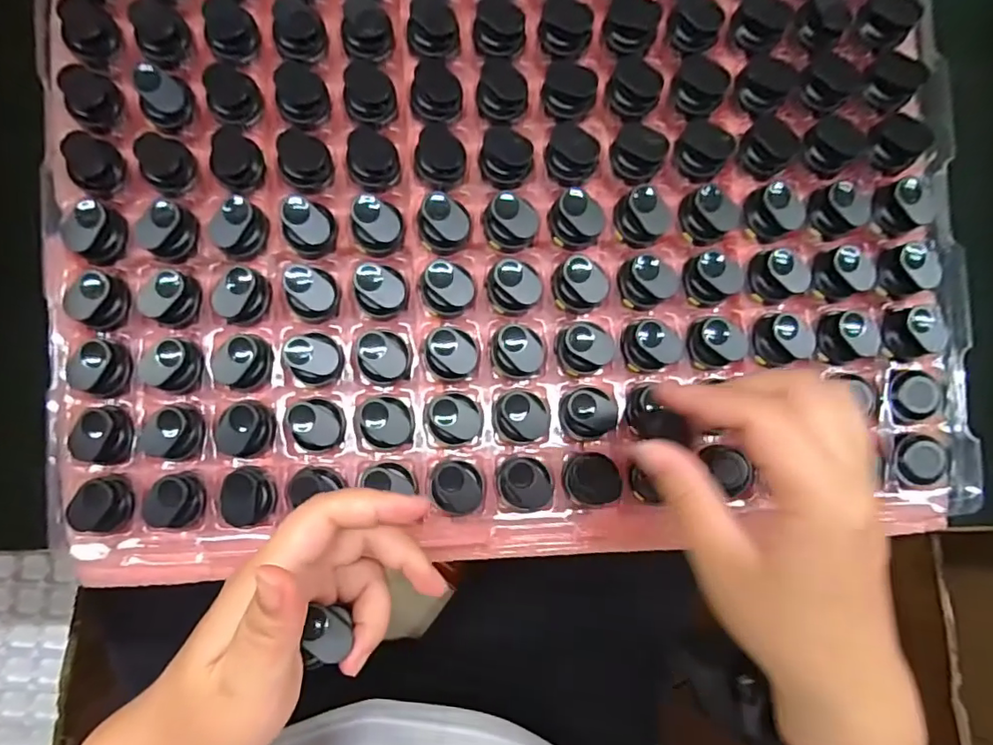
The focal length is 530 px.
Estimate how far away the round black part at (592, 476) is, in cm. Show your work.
Edge pixels: (562, 481), (622, 481)
Actual span ≈ 3.3 cm
Span in the image = 622 - 562 = 60 px
Distance from the camera = focal length · actual span / span in the image = 530 · 3.3 / 60 = 29.1 cm
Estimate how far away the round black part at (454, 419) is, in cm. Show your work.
Edge pixels: (425, 419), (482, 419)
Actual span ≈ 3.1 cm
Span in the image = 482 - 425 = 57 px
Distance from the camera = focal length · actual span / span in the image = 530 · 3.1 / 57 = 28.8 cm
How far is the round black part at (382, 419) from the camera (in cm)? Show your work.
Edge pixels: (358, 423), (413, 423)
Actual span ≈ 3.0 cm
Span in the image = 413 - 358 = 55 px
Distance from the camera = focal length · actual span / span in the image = 530 · 3.0 / 55 = 28.9 cm
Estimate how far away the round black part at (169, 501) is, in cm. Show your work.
Edge pixels: (143, 501), (205, 501)
Actual span ≈ 3.3 cm
Span in the image = 205 - 143 = 62 px
Distance from the camera = focal length · actual span / span in the image = 530 · 3.3 / 62 = 28.2 cm
